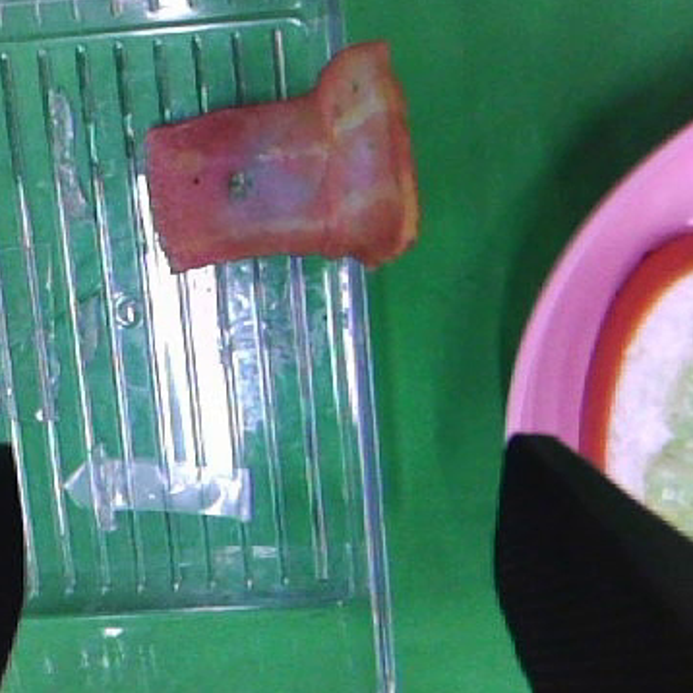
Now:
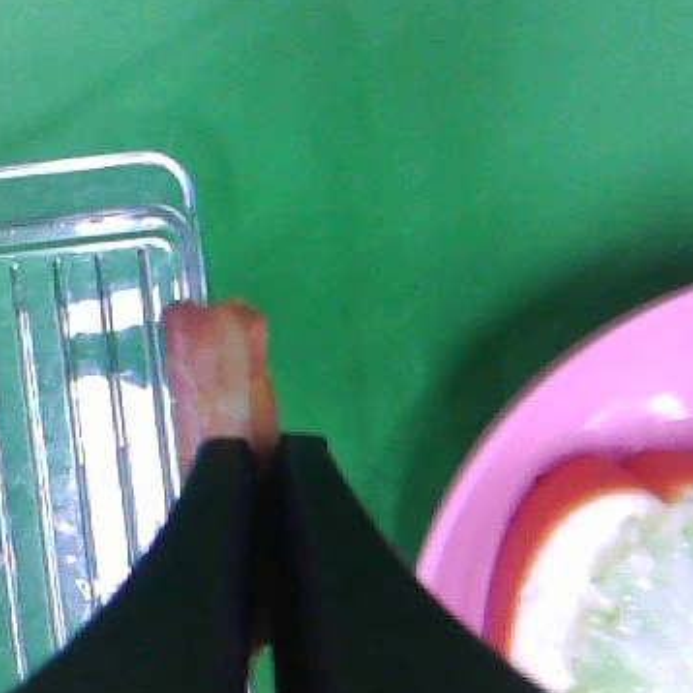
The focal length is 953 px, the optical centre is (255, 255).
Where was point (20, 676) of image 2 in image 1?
[158, 412]
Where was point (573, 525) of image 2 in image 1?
[681, 291]
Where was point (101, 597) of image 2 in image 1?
[234, 344]
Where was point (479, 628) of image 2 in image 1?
[579, 389]
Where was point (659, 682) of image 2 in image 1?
out of view
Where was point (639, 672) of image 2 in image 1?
out of view
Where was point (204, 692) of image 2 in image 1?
on the gripper
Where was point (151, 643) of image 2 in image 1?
on the gripper
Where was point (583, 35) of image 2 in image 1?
out of view
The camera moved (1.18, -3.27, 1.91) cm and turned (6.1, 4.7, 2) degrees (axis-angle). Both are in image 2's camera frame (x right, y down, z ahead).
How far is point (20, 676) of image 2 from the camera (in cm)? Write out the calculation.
In image 1: (158, 412)
Lens distortion: small
With the camera's turn undone = (158, 412) rotated by (-6.1, -4.7, -2) degrees = (82, 526)
Shift in y = 526 - 676 = -150 px
Pixels from centre = 526 - 255 = 271 px
Depth = (focal length * move down - pixels from centre * move ahead) / shift = (953 * (-3.27) - 271 * 1.91) / (-150) = (-3116.31 - 517.61) / (-150) = -3633.92 / (-150) = 24.2 cm
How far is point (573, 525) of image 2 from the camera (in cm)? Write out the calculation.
In image 1: (681, 291)
Lens distortion: small
With the camera's turn undone = (681, 291) rotated by (-6.1, -4.7, -2) degrees = (596, 377)
Shift in y = 377 - 525 = -148 px
Pixels from centre = 377 - 255 = 122 px
Depth = (focal length * move down - pixels from centre * move ahead) / shift = (953 * (-3.27) - 122 * 1.91) / (-148) = (-3116.31 - 233.02) / (-148) = -3349.33 / (-148) = 22.6 cm
